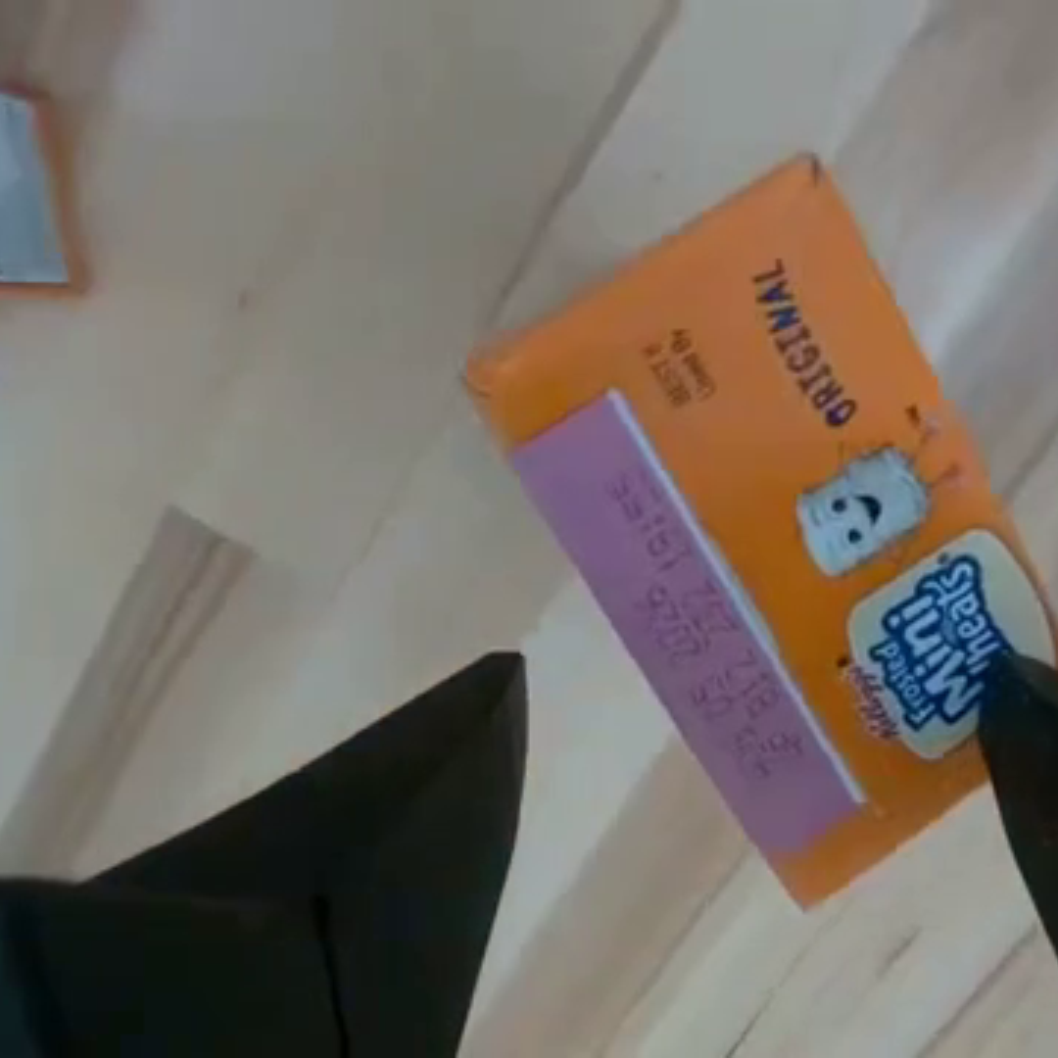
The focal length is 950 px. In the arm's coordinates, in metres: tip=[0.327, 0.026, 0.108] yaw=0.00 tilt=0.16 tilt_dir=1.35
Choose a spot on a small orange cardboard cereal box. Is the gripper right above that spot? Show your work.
Small orange cardboard cereal box: at (756, 559)
Going straight down, the gripper lands at: (764, 694)
Offset right in the picture ≈ -0.001 m
Offset up in the picture ≈ 0.016 m
Picture right, in the arm's axes = (cos(yaw), sin(yaw)) = (cos(0.00), sin(0.00)) = (1.000, 0.000)
Picture up, in the arm's axes = (-sin(yaw), cos(yaw)) = (0.000, 1.000)
Move = offset right × picture right + offset up × picture up = -0.001 × (1.000, 0.000) + 0.016 × (0.000, 1.000) = (-0.001, 0.016) m
New position = tip + move = (0.327, 0.026) + (-0.001, 0.016) = (0.326, 0.042) m
Length of the move = √((-0.001)² + 0.016²) = 0.016 m
Lined up (within 0.02 m)? 0.016 < 0.02, so yes
